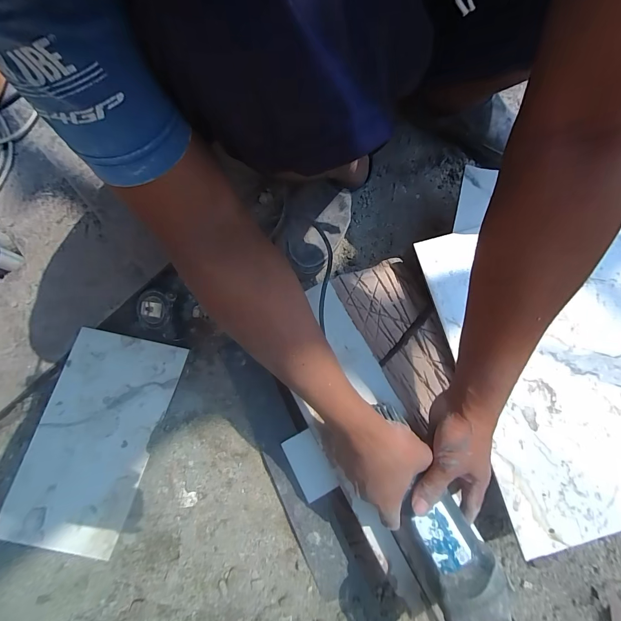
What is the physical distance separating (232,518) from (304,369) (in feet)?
1.081

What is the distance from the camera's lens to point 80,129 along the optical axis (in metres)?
0.193

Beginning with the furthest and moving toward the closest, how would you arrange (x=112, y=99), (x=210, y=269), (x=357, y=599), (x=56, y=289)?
(x=56, y=289) → (x=357, y=599) → (x=210, y=269) → (x=112, y=99)

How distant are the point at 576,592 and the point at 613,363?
1.052 ft

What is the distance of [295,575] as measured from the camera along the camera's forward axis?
0.464 meters

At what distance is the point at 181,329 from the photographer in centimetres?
54.6

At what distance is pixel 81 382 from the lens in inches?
19.39

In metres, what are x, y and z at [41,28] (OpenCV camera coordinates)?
(-0.125, -0.131, 0.153)

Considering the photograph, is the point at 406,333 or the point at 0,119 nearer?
the point at 406,333

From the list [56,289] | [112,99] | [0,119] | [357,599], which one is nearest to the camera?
[112,99]

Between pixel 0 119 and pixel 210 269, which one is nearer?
pixel 210 269

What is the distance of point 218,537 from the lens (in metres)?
0.475

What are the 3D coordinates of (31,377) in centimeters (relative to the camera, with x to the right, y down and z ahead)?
(-43.4, 10.4, 51.8)

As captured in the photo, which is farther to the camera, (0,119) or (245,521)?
(0,119)

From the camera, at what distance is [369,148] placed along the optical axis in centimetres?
16.5

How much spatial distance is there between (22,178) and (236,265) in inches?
24.22

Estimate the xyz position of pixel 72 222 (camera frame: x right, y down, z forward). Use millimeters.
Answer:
(-414, -153, 576)

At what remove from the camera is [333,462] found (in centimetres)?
41.0

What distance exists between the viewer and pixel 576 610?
0.444 m

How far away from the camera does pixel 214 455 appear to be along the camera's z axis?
0.486 meters

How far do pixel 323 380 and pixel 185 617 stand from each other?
16.66 inches

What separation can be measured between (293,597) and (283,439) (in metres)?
0.211

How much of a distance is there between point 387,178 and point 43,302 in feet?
2.026
